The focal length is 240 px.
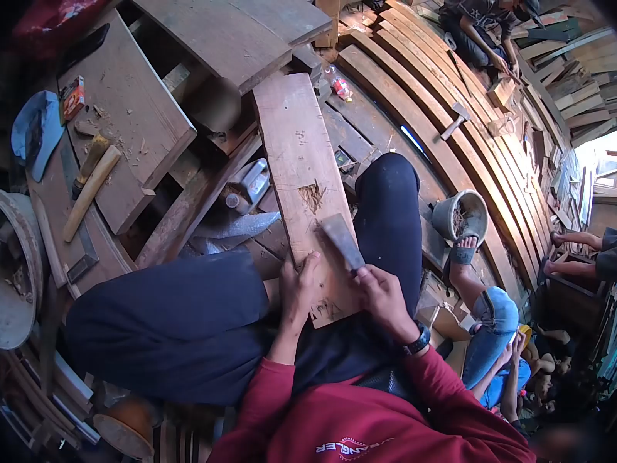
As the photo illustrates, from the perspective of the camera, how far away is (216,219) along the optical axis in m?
0.873

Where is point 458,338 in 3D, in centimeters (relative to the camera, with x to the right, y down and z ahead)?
(51.8, 36.7, 63.8)

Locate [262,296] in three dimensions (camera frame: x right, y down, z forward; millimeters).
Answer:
(-82, 114, 403)

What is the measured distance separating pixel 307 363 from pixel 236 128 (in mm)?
474

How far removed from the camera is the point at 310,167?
0.398 m

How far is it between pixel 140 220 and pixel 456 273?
1415 millimetres

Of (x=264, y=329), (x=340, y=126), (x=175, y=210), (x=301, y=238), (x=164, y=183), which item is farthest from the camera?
(x=340, y=126)

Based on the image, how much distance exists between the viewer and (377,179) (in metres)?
0.439

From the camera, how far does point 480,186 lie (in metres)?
1.008

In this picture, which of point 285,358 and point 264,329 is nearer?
point 285,358

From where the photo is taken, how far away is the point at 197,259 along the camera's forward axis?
371 mm

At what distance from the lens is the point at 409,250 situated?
1.393 feet

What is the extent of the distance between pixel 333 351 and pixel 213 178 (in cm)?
45.0

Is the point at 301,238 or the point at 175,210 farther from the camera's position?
the point at 175,210

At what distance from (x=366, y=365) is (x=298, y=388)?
131 millimetres

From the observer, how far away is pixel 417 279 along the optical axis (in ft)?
1.437

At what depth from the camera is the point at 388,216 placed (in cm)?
41.9

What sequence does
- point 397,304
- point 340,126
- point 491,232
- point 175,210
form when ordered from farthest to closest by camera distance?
point 491,232 > point 340,126 > point 175,210 > point 397,304

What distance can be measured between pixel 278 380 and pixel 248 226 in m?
0.656

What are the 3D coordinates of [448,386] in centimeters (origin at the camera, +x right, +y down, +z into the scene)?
(25.3, 27.7, 30.4)

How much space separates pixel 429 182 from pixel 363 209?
817 millimetres

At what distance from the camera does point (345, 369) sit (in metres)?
0.371

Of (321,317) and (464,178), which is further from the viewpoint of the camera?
(464,178)
